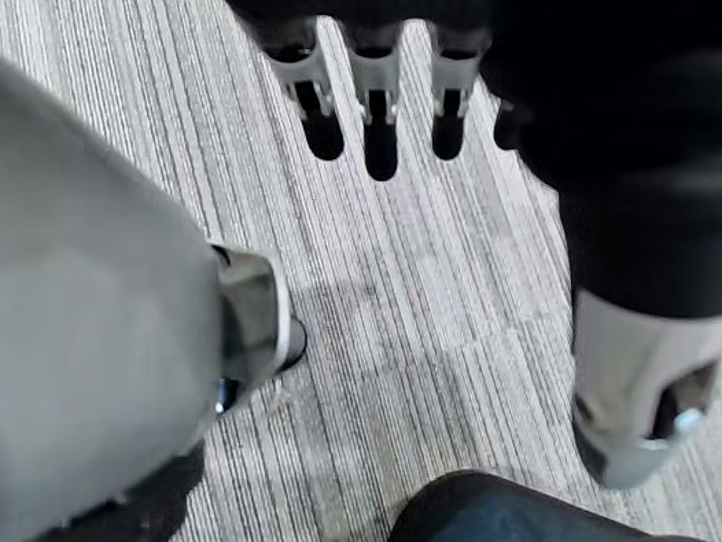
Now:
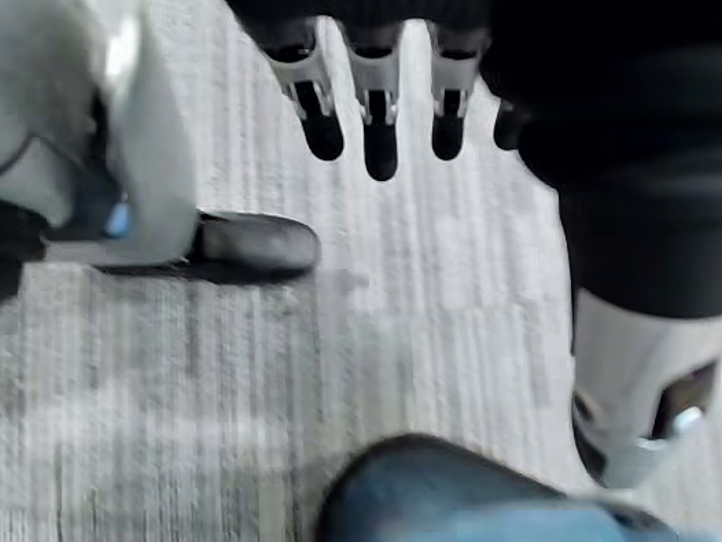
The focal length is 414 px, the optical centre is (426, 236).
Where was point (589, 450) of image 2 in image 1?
on the gripper
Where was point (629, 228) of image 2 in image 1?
on the gripper
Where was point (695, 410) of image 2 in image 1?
on the gripper
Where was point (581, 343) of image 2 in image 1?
on the gripper
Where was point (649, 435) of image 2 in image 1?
on the gripper
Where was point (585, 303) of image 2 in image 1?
on the gripper
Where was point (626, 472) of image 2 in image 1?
on the gripper
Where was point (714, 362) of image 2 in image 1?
on the gripper
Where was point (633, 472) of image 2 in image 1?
on the gripper
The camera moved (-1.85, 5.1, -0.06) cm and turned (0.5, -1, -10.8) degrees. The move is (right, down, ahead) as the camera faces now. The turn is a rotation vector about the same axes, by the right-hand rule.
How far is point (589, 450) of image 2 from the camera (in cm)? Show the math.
In image 1: it moves with the camera, so can't triangulate
Depth by eye: about 8.8 cm
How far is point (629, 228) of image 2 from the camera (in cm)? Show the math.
In image 1: it moves with the camera, so can't triangulate
Depth by eye: about 5.5 cm
